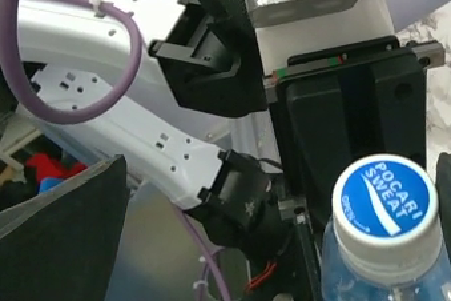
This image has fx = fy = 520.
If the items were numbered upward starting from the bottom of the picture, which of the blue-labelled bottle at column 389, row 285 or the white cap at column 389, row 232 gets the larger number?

the white cap

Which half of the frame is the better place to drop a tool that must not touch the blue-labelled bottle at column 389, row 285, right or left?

left

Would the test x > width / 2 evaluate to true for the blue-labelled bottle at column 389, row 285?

yes

